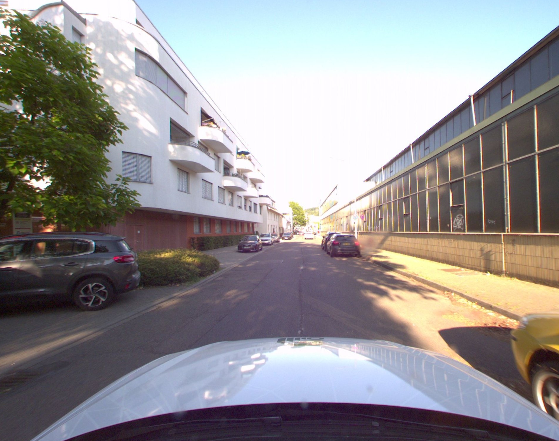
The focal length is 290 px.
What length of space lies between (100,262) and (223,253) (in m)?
16.0

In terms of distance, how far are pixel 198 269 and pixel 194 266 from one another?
0.82 feet

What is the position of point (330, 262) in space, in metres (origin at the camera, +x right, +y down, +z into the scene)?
(2.53, 2.06, 13.79)

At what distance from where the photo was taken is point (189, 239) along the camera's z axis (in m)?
24.9

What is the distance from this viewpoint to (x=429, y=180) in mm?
12426

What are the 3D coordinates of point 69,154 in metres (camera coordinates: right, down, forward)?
(-6.49, -2.02, 9.40)

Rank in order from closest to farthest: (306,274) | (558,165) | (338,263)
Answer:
(558,165) < (306,274) < (338,263)

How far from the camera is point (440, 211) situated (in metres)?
11.5

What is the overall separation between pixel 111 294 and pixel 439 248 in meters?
11.3

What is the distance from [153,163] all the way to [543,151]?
1729 cm

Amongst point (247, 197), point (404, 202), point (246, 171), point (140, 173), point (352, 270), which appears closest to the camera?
point (352, 270)

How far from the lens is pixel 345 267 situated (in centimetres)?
1201

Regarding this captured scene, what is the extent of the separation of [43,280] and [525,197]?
1121 centimetres

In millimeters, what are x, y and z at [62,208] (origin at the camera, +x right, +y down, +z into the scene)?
(-7522, -383, 10493)

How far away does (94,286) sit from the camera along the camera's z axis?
6.47 m

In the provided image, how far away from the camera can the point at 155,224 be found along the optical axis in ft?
65.3

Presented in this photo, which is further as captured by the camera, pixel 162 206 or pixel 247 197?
pixel 247 197

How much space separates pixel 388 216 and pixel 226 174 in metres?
17.6

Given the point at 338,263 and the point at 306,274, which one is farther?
the point at 338,263

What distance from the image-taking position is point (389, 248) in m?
17.9

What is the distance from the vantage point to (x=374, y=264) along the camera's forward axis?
1320 cm

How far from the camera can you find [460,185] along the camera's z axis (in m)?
9.82
